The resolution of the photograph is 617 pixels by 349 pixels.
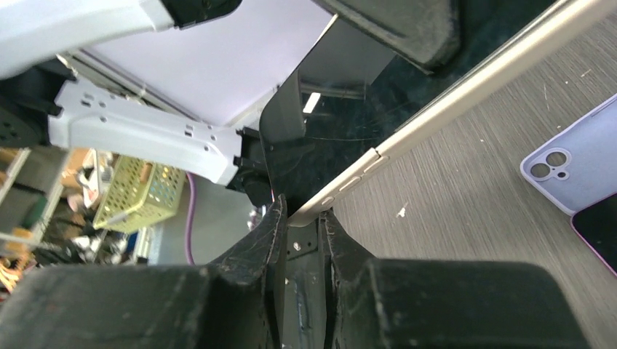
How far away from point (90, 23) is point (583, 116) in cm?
45.7

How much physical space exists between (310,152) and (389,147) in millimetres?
44

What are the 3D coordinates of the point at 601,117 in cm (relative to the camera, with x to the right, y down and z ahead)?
(28.7, -5.8, 30.7)

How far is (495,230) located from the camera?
32.6cm

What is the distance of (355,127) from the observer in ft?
0.408

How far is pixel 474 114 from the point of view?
0.395 metres

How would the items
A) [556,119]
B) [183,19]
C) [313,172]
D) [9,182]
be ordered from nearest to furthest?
1. [313,172]
2. [183,19]
3. [556,119]
4. [9,182]

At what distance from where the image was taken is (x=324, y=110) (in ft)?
0.462

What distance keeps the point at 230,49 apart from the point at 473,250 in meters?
0.560

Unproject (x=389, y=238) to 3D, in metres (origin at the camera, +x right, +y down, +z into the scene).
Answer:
(0.100, 0.079, 0.397)

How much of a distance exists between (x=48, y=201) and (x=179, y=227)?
11.050 feet

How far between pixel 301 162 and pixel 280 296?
2.72 inches

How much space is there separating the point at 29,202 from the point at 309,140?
407.7 cm

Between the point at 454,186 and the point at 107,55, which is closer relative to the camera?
the point at 454,186

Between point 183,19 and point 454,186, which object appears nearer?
point 183,19

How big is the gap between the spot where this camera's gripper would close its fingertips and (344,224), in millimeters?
308

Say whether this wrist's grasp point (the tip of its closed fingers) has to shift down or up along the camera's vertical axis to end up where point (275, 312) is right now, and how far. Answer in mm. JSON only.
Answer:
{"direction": "down", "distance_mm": 17}

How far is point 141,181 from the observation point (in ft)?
2.697

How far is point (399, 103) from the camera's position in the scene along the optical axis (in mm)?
109

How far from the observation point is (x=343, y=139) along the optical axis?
12.9cm

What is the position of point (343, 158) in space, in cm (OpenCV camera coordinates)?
(1.3, -0.7, 12.7)

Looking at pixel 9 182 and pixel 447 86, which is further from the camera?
pixel 9 182

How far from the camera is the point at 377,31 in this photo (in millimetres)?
110

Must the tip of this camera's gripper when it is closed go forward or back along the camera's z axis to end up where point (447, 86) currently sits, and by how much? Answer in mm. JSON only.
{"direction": "back", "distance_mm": 54}

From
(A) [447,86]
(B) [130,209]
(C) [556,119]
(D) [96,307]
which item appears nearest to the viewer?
(D) [96,307]

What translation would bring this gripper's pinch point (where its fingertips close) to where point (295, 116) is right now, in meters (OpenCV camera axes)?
(-0.004, -0.046, 0.007)

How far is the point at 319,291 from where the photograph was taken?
16.68 inches
